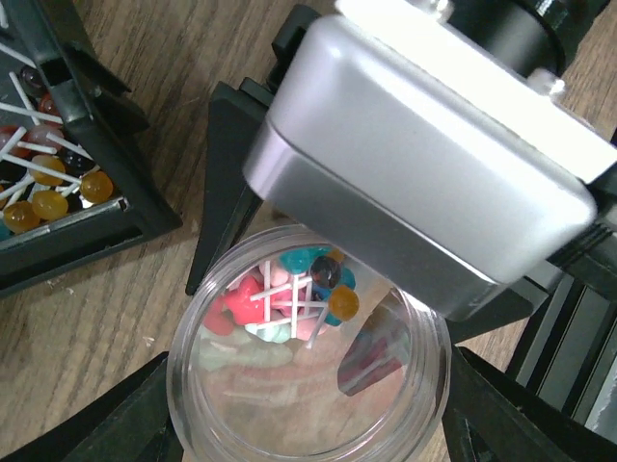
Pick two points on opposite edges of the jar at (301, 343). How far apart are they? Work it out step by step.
Physical span ≈ 6.4 cm
Opposite edges: (173, 343), (449, 343)
Span in pixels = 449 - 173 = 276 px
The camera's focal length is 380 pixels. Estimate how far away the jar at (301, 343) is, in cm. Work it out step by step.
Depth = focal length · physical span / span in pixels = 380 · 6.4 / 276 = 8.8 cm
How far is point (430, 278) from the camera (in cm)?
5.1
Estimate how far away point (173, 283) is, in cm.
19.9
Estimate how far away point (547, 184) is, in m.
0.042
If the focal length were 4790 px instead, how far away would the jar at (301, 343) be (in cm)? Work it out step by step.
Depth = focal length · physical span / span in pixels = 4790 · 6.4 / 276 = 111.1 cm
